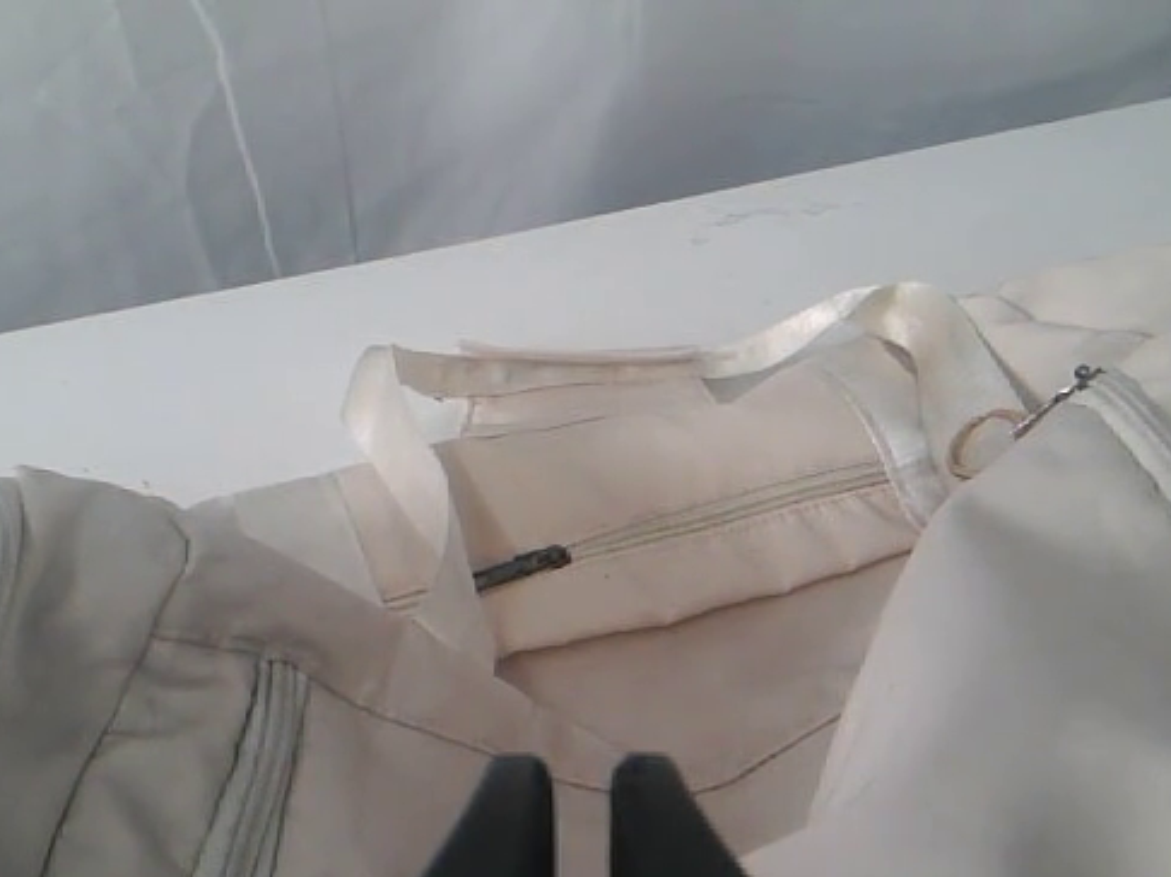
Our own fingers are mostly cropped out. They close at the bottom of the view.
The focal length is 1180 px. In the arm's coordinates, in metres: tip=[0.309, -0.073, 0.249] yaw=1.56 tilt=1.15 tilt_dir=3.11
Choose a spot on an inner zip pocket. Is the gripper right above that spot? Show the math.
Inner zip pocket: at (519, 569)
Going straight down, the gripper lands: below the picture
Error right in the picture ≈ -0.011 m
Error up in the picture ≈ 0.237 m
Picture right, in the arm's axes = (cos(yaw), sin(yaw)) = (cos(1.56), sin(1.56)) = (0.011, 1.000)
Picture up, in the arm's axes = (-sin(yaw), cos(yaw)) = (-1.000, 0.011)
Move = error right · picture right + error up · picture up = -0.011 · (0.011, 1.000) + 0.237 · (-1.000, 0.011) = (-0.237, -0.008) m
New position = tip + move = (0.309, -0.073) + (-0.237, -0.008) = (0.072, -0.081) m
Distance to move = √((-0.237)² + (-0.008)²) = 0.237 m
Lined up (within 0.02 m)? 0.237 ≥ 0.02, so no
